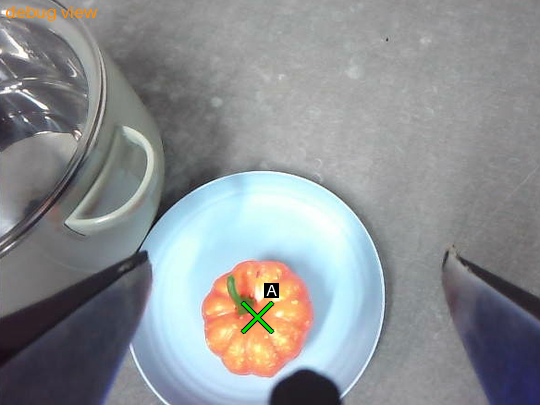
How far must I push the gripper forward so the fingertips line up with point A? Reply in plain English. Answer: In the gripper's forward direction, the gap from the tips to point A measures 116 millimeters.
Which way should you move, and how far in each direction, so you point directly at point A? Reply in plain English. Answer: The in-plane displacement between the gripper axis and point A amounts to 28 millimeters to the left and 117 millimeters down.
